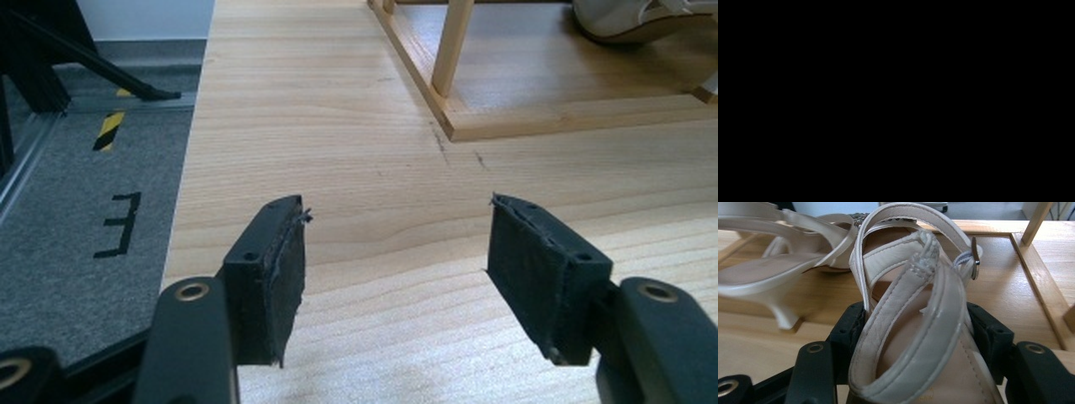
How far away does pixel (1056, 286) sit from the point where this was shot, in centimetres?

18.0

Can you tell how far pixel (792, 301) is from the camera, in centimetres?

20.3

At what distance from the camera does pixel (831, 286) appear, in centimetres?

21.5

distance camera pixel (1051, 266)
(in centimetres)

21.3

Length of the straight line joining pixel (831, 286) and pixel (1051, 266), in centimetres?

26.1

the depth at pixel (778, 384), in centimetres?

6.4

